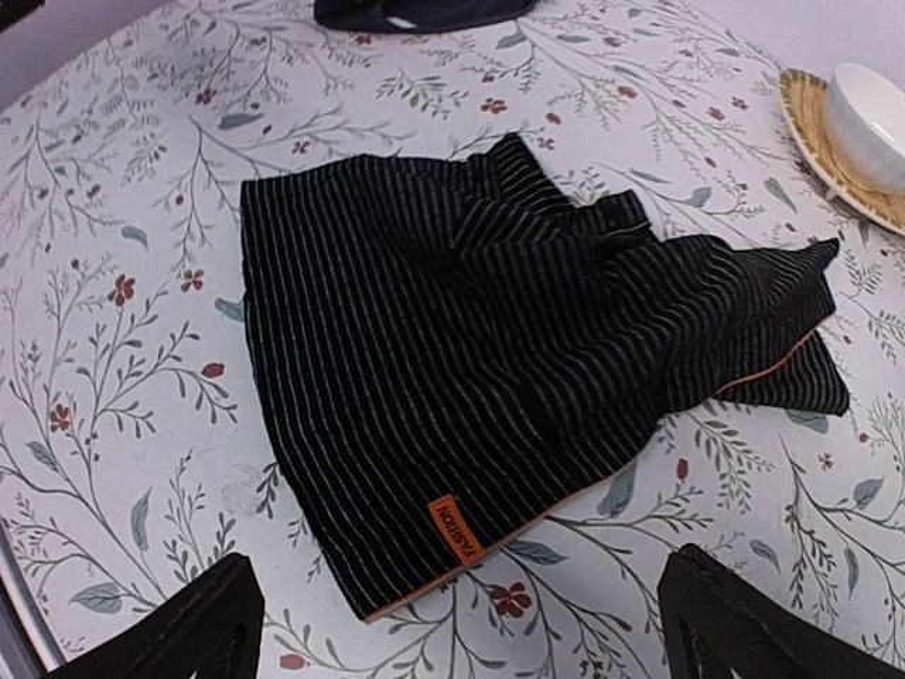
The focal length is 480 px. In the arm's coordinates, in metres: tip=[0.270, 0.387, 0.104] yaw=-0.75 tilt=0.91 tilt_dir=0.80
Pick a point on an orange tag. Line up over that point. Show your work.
Orange tag: at (447, 517)
Spot straight below the gripper: (456, 573)
Gap right in the picture: about -0.003 m
Gap up in the picture: about 0.022 m
Picture right, in the arm's axes = (cos(yaw), sin(yaw)) = (cos(-0.75), sin(-0.75)) = (0.732, -0.682)
Picture up, in the arm's axes = (-sin(yaw), cos(yaw)) = (0.682, 0.732)
Move = gap right * picture right + gap up * picture up = -0.003 * (0.732, -0.682) + 0.022 * (0.682, 0.732) = (0.013, 0.018) m
Goal = tip + move = (0.270, 0.387) + (0.013, 0.018) = (0.283, 0.405) m
Distance to move = sqrt(0.013^2 + 0.018^2) = 0.022 m
Lined up before moving (within 0.02 m)? 0.022 >= 0.02, so no
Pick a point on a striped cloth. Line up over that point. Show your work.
Striped cloth: at (473, 343)
Spot straight below the gripper: (456, 573)
Gap right in the picture: about 0.009 m
Gap up in the picture: about 0.096 m
Picture right, in the arm's axes = (cos(yaw), sin(yaw)) = (cos(-0.75), sin(-0.75)) = (0.732, -0.682)
Picture up, in the arm's axes = (-sin(yaw), cos(yaw)) = (0.682, 0.732)
Move = gap right * picture right + gap up * picture up = 0.009 * (0.732, -0.682) + 0.096 * (0.682, 0.732) = (0.072, 0.064) m
Goal = tip + move = (0.270, 0.387) + (0.072, 0.064) = (0.342, 0.451) m
Distance to move = sqrt(0.072^2 + 0.064^2) = 0.096 m
Lined up before moving (within 0.02 m)? 0.096 >= 0.02, so no
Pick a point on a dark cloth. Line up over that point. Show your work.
Dark cloth: at (369, 21)
Spot straight below the gripper: (456, 573)
Gap right in the picture: about -0.060 m
Gap up in the picture: about 0.367 m
Picture right, in the arm's axes = (cos(yaw), sin(yaw)) = (cos(-0.75), sin(-0.75)) = (0.732, -0.682)
Picture up, in the arm's axes = (-sin(yaw), cos(yaw)) = (0.682, 0.732)
Move = gap right * picture right + gap up * picture up = -0.060 * (0.732, -0.682) + 0.367 * (0.682, 0.732) = (0.206, 0.310) m
Goal = tip + move = (0.270, 0.387) + (0.206, 0.310) = (0.476, 0.697) m
Distance to move = sqrt(0.206^2 + 0.310^2) = 0.372 m
Lined up before moving (within 0.02 m)? 0.372 >= 0.02, so no
